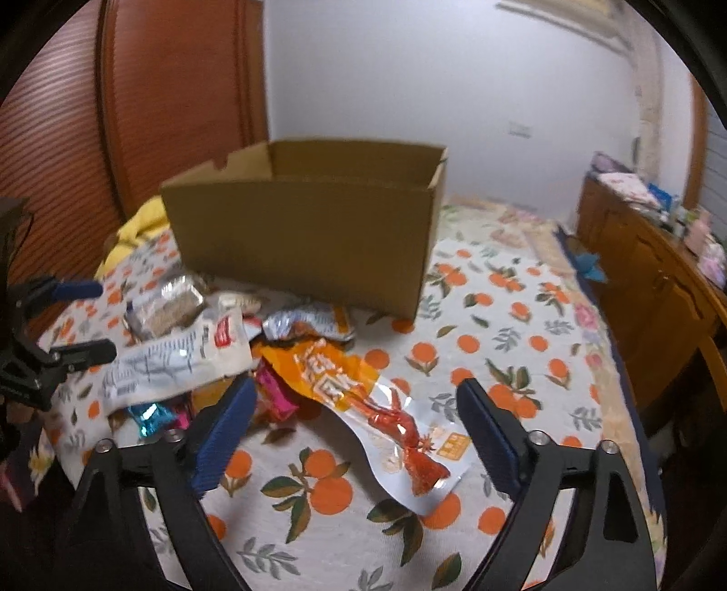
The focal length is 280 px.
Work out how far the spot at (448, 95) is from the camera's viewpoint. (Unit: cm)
About 144.5 cm.
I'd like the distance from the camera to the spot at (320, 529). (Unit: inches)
Around 4.7 in.
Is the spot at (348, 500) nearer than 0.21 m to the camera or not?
Yes
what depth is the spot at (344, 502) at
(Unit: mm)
133 mm or so.
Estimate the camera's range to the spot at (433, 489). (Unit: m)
About 0.117 m from the camera.
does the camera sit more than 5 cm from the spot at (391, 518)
Yes
